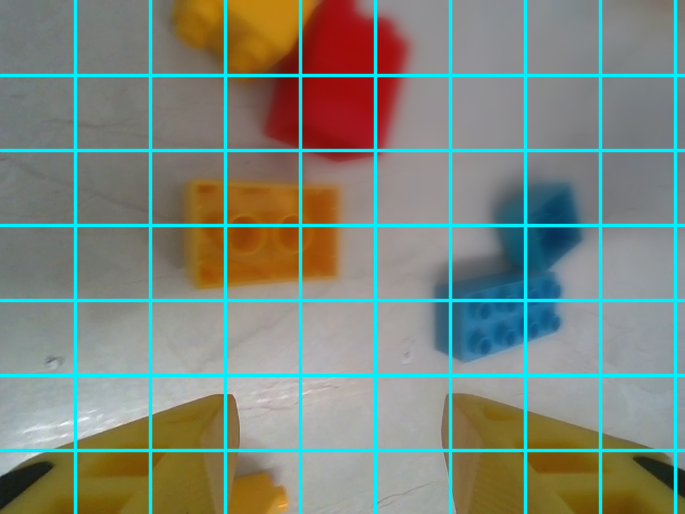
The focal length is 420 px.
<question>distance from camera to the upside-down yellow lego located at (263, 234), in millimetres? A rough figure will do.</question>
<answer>131 millimeters.</answer>
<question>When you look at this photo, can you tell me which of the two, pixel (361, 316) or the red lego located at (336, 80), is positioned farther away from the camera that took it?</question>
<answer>Pixel (361, 316).</answer>
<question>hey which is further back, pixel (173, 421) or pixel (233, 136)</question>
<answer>Pixel (233, 136).</answer>
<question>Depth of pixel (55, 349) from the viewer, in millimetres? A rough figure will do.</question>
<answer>127 millimeters.</answer>
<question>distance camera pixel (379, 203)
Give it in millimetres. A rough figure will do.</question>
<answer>175 millimeters.</answer>
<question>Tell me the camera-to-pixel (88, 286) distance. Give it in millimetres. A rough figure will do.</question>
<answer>129 millimeters.</answer>
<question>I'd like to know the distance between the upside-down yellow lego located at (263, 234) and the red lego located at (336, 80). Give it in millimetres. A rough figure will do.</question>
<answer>51 millimeters.</answer>
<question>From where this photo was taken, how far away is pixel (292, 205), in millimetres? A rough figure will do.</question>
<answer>138 millimeters.</answer>
